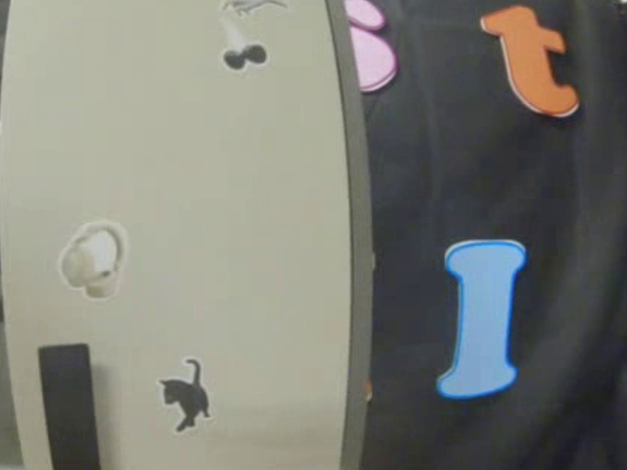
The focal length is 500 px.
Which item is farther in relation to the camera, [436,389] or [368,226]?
[436,389]

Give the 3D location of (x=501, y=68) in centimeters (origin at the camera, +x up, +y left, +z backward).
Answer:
(33.7, -35.1, -77.4)

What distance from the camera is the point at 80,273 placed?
289 mm

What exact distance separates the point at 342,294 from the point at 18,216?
24.2cm

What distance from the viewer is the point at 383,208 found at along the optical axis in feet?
2.543

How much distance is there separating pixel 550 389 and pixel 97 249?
0.822 m

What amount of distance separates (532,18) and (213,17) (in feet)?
2.403

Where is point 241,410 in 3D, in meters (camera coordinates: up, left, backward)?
(-0.147, 0.049, -0.331)

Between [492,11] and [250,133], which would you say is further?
[492,11]

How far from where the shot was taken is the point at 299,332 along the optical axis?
350 millimetres

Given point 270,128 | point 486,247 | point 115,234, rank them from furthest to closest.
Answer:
point 486,247 > point 270,128 > point 115,234

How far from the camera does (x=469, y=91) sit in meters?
0.775

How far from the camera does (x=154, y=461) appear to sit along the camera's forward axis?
30.3 cm

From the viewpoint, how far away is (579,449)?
78.7cm

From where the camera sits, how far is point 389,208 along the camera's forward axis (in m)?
0.776

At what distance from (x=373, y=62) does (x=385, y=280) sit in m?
0.413

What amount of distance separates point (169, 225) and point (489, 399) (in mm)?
710

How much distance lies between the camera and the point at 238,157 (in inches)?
13.23

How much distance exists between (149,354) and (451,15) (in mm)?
819

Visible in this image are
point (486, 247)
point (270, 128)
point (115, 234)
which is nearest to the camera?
point (115, 234)

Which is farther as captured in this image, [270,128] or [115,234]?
[270,128]

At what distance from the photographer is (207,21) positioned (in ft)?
1.080

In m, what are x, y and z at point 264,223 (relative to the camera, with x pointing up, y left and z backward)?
(0.009, 0.034, -0.342)
